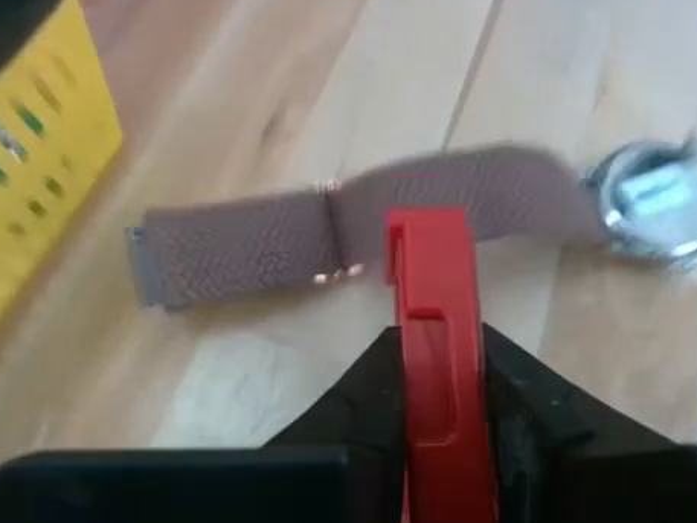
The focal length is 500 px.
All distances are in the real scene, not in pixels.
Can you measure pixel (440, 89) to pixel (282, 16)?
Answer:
approx. 6 cm
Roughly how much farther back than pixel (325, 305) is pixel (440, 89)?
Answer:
approx. 3 cm
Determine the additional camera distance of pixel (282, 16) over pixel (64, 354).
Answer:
approx. 4 cm
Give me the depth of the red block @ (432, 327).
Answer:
approx. 8 cm
